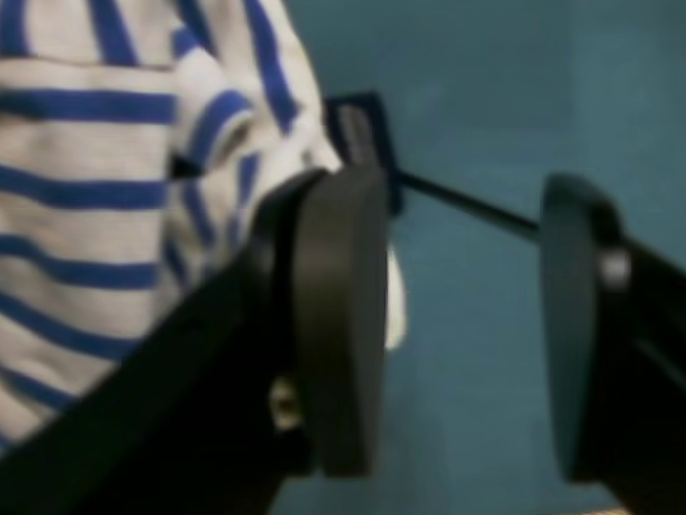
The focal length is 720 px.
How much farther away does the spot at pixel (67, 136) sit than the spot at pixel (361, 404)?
72 mm
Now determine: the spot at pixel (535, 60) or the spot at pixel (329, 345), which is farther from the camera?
The spot at pixel (535, 60)
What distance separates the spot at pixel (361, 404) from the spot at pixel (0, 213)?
121 mm
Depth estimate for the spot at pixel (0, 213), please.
178 mm
